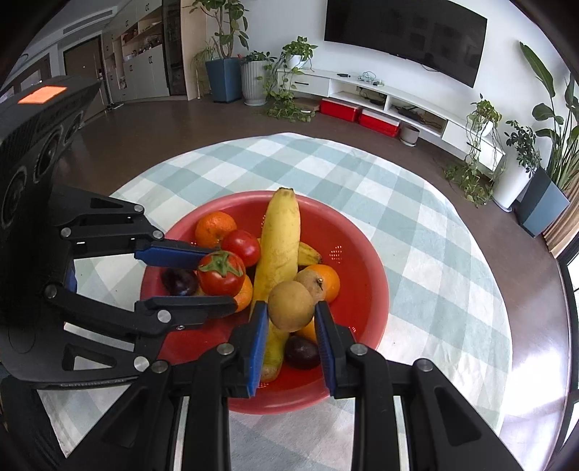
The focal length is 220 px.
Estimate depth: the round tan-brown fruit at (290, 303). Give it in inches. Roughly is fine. The round tan-brown fruit at (290, 303) sits about 4 in away.
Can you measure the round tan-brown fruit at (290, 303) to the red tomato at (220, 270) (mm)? approx 46 mm
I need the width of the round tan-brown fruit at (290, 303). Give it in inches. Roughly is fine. Something like 1 in.
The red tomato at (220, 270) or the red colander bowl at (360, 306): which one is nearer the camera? The red tomato, I think.
